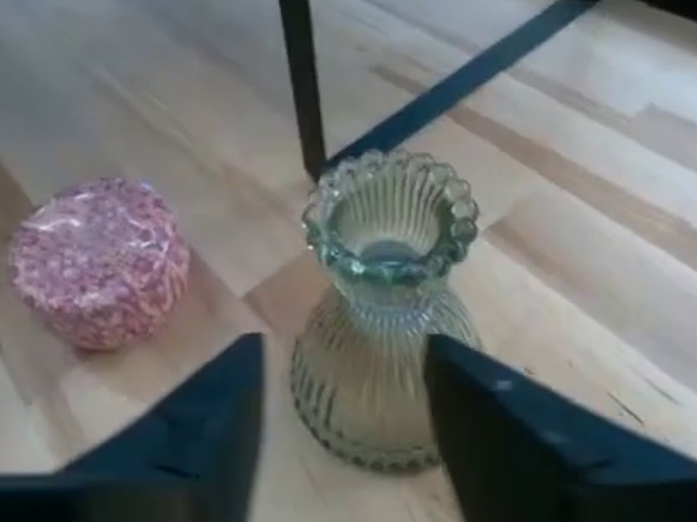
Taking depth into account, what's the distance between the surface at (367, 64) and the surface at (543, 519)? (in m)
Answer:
0.273 meters
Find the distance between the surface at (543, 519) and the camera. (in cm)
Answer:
6.7 centimeters
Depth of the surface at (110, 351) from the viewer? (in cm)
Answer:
21.0 centimeters
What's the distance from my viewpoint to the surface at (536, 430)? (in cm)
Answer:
6.9 centimeters
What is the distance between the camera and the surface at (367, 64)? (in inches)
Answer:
12.0 inches
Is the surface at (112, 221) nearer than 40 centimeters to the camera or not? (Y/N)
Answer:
Y
